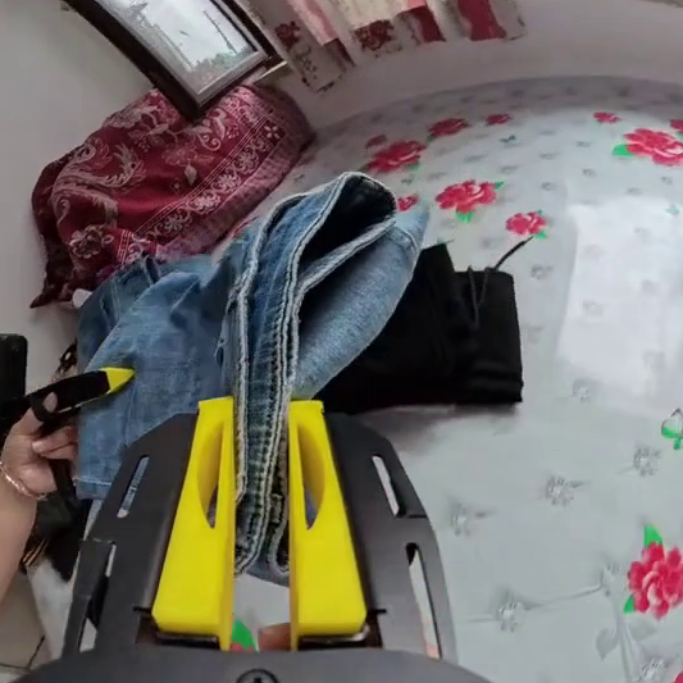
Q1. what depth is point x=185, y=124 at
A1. ~109.5 cm

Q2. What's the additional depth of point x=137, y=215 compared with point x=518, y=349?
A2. ~52.9 cm

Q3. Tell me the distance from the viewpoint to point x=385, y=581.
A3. ~6.0 cm

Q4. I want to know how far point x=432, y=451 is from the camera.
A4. ~41.8 cm

